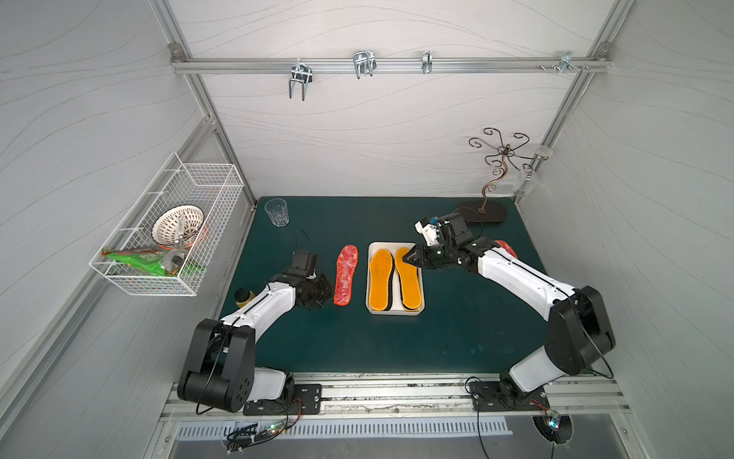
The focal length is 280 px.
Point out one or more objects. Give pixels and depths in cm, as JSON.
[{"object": "left metal hook", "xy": [301, 72], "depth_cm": 80.3}, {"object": "green plastic toy", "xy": [154, 261], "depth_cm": 55.8}, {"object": "small metal hook", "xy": [427, 68], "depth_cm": 80.0}, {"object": "clear drinking glass", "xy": [276, 209], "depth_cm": 114.9}, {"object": "white plastic strainer", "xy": [176, 225], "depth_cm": 68.1}, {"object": "dark metal jewelry stand", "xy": [481, 212], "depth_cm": 118.1}]
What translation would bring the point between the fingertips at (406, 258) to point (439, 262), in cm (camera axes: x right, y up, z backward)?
7.5, 0.4, 10.9
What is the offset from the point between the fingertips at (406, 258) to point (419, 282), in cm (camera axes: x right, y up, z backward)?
5.4, -9.2, -8.8
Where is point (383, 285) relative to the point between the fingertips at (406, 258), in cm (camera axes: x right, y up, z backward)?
-6.9, -10.1, -9.4
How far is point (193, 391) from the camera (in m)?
0.423
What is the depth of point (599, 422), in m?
0.724
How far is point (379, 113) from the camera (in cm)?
97.4
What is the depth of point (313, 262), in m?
0.758
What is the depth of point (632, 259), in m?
0.730
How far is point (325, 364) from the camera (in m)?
0.825
